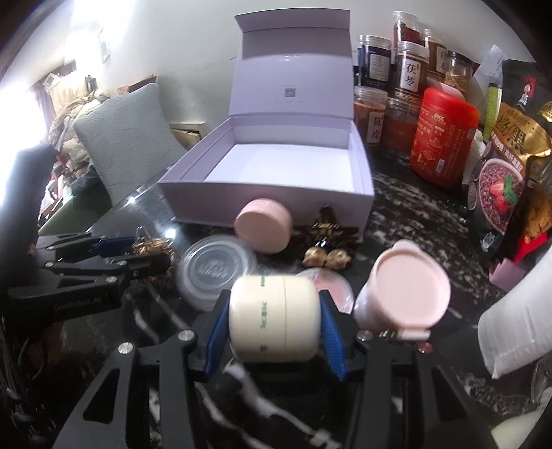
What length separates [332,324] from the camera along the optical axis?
8.7cm

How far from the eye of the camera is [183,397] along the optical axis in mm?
45

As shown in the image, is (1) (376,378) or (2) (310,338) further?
(2) (310,338)

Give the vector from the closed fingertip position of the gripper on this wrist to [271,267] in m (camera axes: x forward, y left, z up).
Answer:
(0.064, 0.004, 0.010)

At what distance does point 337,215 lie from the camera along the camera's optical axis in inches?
7.32

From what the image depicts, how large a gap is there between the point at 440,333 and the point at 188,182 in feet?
0.91

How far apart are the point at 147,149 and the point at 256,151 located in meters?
0.68

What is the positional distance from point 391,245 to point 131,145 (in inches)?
37.09

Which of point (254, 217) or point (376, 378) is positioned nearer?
point (376, 378)

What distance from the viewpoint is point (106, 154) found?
0.59 metres

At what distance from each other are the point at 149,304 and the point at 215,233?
0.10 meters

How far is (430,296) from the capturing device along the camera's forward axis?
10.2 centimetres

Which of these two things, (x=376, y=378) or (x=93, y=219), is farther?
(x=93, y=219)

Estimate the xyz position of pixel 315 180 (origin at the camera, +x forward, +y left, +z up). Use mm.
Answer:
(274, -55, 79)

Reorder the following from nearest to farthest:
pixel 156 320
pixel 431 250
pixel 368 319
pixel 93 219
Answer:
pixel 368 319, pixel 156 320, pixel 431 250, pixel 93 219

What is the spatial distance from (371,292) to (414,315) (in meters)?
0.03

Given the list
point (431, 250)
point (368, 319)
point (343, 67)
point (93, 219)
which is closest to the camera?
point (368, 319)

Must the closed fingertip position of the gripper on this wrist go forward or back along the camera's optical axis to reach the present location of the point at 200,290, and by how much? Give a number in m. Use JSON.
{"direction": "forward", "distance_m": 0.019}

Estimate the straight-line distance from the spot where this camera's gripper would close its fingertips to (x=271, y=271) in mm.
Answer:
62

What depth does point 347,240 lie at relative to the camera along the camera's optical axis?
174mm

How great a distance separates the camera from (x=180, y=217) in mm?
240

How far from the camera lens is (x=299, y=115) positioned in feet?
1.04

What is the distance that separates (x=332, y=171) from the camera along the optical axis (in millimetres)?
289

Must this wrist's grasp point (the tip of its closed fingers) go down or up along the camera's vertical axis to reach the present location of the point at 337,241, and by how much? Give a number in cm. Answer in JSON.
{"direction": "up", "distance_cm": 3.4}

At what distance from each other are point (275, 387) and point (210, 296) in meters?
0.08

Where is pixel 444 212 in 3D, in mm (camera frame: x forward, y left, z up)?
(227, -240, 37)

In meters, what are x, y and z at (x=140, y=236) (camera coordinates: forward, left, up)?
(0.182, 0.133, 0.002)
